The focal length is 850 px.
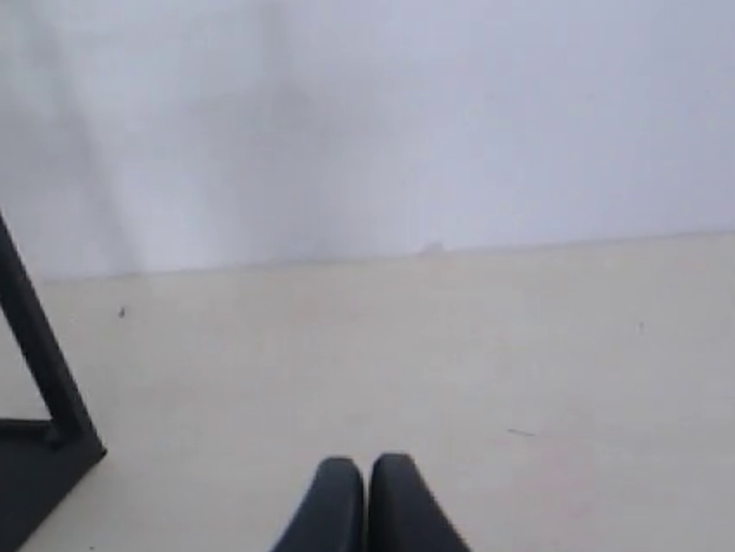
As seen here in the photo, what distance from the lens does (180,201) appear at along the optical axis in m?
0.80

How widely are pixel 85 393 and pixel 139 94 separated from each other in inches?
10.52

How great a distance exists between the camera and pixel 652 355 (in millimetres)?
540

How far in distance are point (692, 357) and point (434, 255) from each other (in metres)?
0.27

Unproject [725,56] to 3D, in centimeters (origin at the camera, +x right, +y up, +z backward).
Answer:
(24.9, 15.2, -59.8)

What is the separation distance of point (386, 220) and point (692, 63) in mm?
273

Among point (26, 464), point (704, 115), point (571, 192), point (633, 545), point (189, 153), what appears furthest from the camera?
point (189, 153)

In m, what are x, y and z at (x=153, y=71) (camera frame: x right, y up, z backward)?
(-0.184, 0.175, -0.738)

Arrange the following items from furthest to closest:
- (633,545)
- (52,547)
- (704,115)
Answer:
(704,115)
(52,547)
(633,545)

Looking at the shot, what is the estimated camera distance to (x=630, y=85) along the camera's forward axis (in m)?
0.63

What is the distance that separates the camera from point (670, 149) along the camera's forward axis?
0.64m

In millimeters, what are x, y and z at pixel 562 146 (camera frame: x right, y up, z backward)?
(152, 101, -665)

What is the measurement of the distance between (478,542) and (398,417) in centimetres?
12.5

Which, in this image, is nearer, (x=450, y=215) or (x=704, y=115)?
(x=704, y=115)

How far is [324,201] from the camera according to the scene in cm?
75.3

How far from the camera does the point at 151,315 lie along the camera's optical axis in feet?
2.52

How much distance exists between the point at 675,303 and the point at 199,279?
1.429 feet

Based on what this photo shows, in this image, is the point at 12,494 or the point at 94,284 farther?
the point at 94,284

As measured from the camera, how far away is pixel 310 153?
28.87 inches

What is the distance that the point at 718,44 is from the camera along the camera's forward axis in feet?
1.96

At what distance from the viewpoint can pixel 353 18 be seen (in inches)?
26.11

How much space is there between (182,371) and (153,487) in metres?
0.14

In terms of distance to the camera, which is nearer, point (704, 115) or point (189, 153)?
point (704, 115)
